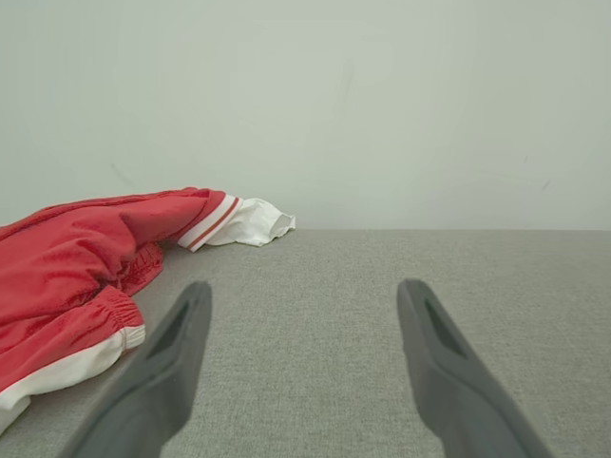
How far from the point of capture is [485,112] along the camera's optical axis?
1.984 feet

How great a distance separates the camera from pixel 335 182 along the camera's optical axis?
64.8cm

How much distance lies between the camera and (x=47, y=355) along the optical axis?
24.3cm

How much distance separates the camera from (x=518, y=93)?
59.5 cm

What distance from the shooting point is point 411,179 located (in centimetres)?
64.0

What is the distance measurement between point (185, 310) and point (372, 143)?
1.834 feet

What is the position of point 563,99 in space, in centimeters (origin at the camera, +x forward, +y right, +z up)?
(59.4, 32.3, 16.2)

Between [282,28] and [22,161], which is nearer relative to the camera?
[282,28]

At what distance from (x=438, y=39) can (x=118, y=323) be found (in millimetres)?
497

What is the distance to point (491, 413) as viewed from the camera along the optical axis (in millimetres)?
74

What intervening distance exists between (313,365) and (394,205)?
40.9 centimetres

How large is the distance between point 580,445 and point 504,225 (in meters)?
0.470

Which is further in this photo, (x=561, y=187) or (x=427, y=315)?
(x=561, y=187)

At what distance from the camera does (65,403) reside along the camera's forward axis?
263 millimetres

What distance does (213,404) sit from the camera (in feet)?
0.847

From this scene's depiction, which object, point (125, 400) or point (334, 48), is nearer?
point (125, 400)

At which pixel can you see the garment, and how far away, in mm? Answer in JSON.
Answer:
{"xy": [4, 319], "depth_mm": 278}

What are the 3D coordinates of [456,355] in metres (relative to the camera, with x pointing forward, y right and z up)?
(0.086, 0.029, -0.024)
